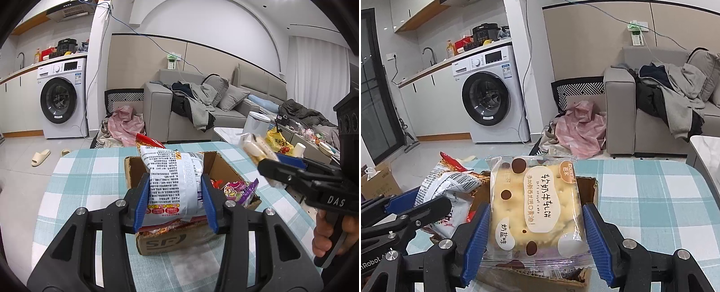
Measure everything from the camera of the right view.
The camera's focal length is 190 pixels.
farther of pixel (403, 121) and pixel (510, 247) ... Pixel (403, 121).
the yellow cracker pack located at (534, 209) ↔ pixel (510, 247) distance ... 0.03 m.
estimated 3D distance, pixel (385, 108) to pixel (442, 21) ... 1.45 m.
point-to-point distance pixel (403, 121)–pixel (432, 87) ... 0.90 m.
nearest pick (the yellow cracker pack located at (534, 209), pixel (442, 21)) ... The yellow cracker pack located at (534, 209).
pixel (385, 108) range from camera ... 2.08 m.
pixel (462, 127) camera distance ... 2.14 m.
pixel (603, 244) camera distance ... 0.07 m.
